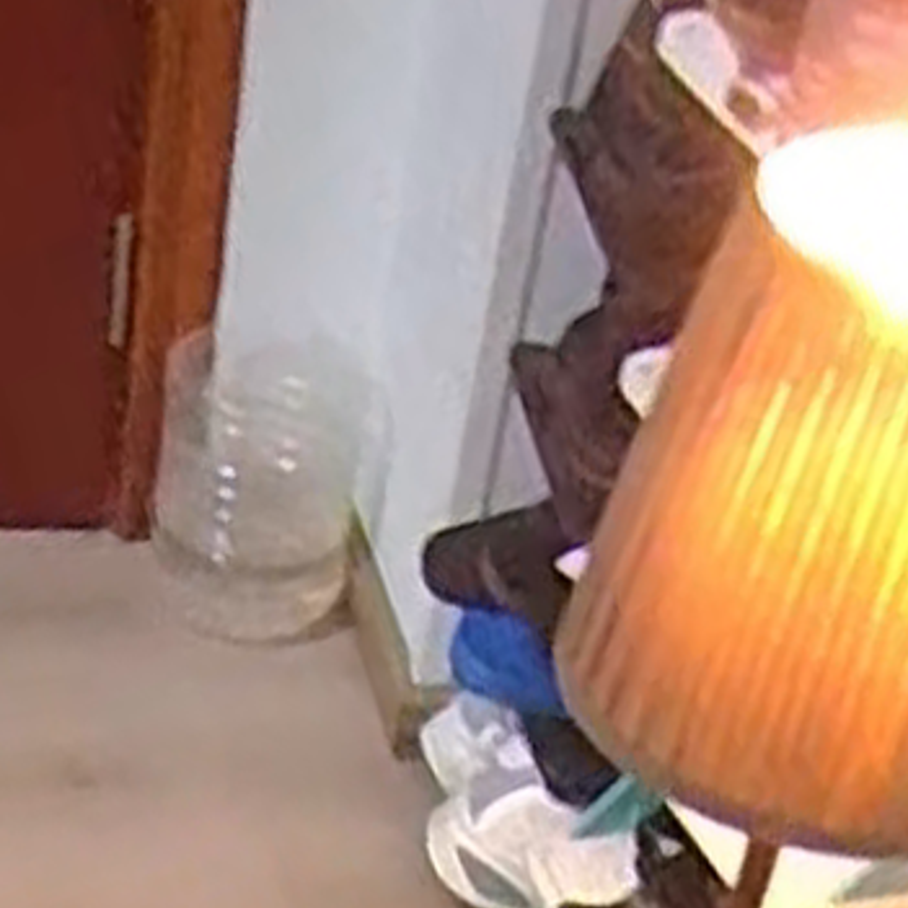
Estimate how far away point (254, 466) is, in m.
1.485
